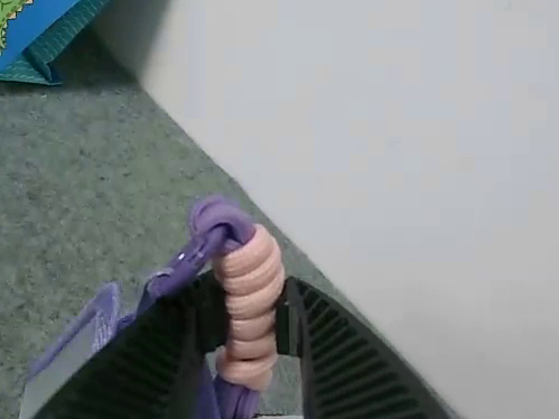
Input: Would you say the spot at x=319, y=187 or the spot at x=487, y=248 is farther from the camera? Use a full sentence.
Output: Given the spot at x=319, y=187 and the spot at x=487, y=248, the farther one from the lens is the spot at x=319, y=187.
Input: Distance from camera to the spot at x=137, y=64: does it exceed 100cm? (yes/no)
Output: no
Input: Distance between the spot at x=487, y=248 and the spot at x=553, y=266 please
Measure in centimeters. Use a full sentence.
Output: In the real scene, the spot at x=487, y=248 and the spot at x=553, y=266 are separated by 4.5cm, point to point.
Input: Is the spot at x=471, y=177 less than 60cm out from the lens? (yes/no)
Output: yes
Input: does the spot at x=553, y=266 sit further than 30cm away from the lens
(yes/no)
Output: yes
Input: Would the spot at x=393, y=140 be farther from the viewpoint than the spot at x=376, y=402? (yes/no)
Output: yes
